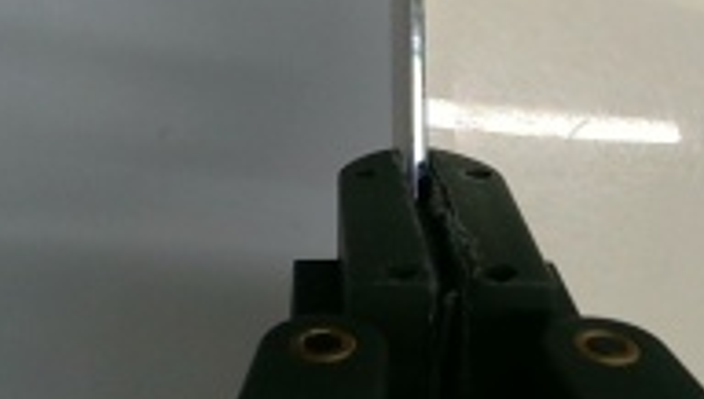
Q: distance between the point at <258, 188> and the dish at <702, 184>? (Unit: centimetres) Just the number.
11.9

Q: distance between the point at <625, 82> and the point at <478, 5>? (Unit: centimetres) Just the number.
3.8

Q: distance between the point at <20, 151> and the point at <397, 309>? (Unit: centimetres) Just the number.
14.9

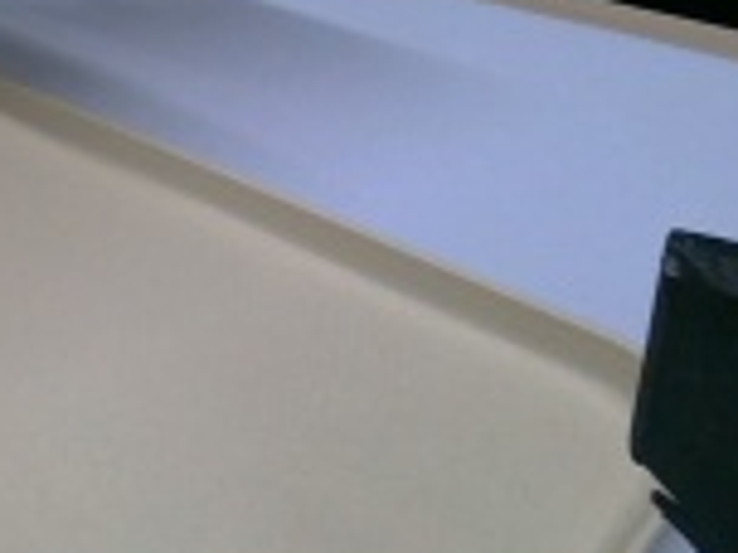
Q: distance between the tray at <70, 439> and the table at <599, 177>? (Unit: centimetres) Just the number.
20.6

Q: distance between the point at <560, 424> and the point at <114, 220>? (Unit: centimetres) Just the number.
14.1

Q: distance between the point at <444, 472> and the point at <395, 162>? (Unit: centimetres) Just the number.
14.9

